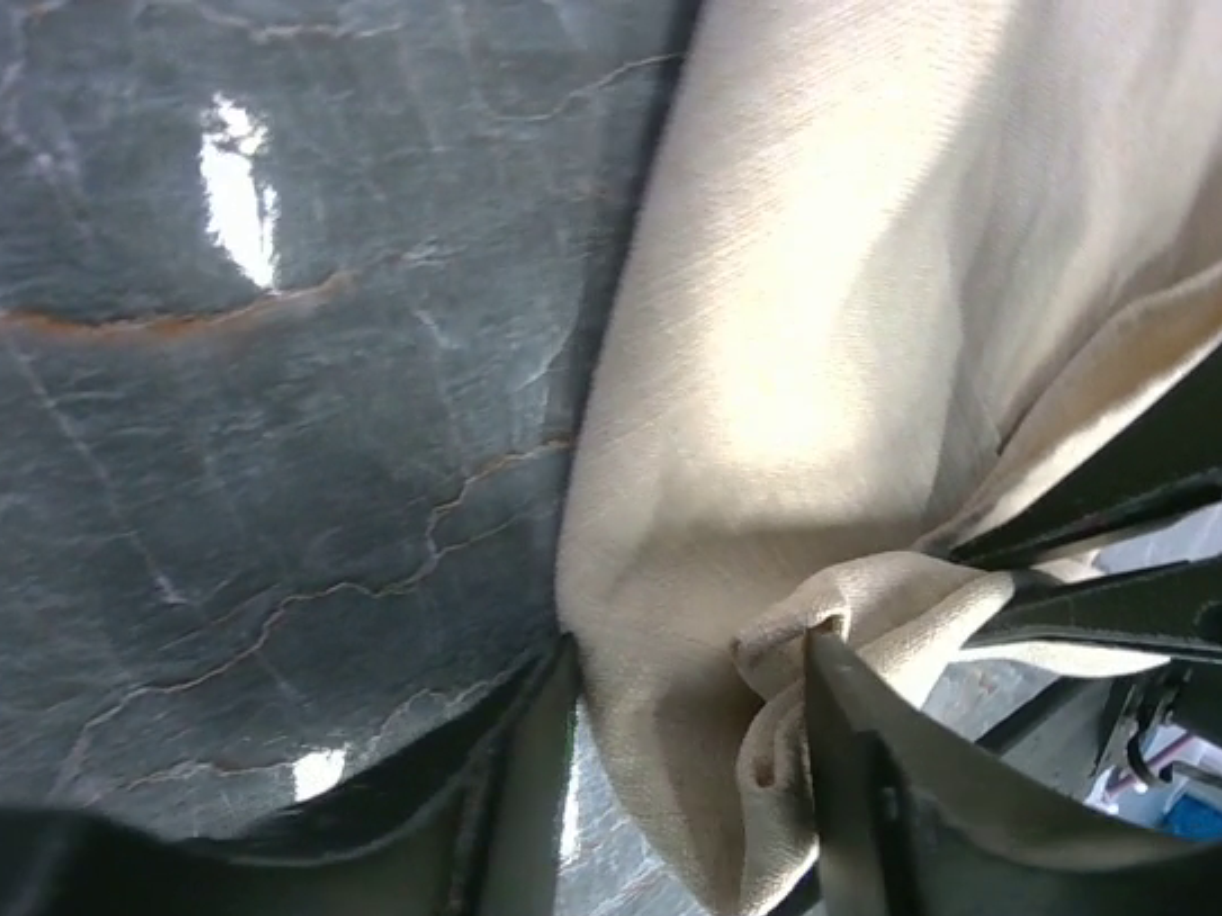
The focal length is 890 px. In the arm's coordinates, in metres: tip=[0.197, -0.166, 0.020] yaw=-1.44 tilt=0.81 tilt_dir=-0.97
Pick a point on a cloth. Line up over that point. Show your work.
Cloth: pixel (944, 230)
Going straight down, the gripper lands at: (677, 645)
Gap right in the image ≈ 0.078 m
Gap up in the image ≈ 0.056 m
Image right, in the arm's axes = (cos(yaw), sin(yaw)) = (cos(-1.44), sin(-1.44)) = (0.130, -0.991)
Image up, in the arm's axes = (-sin(yaw), cos(yaw)) = (0.991, 0.130)
Move = gap right × image right + gap up × image up = 0.078 × (0.130, -0.991) + 0.056 × (0.991, 0.130) = (0.066, -0.070) m
New position = tip + move = (0.197, -0.166) + (0.066, -0.070) = (0.263, -0.236) m
Distance to move = √(0.066² + (-0.070)²) = 0.096 m
Lined up already (within 0.02 m)? 0.096 ≥ 0.02, so no
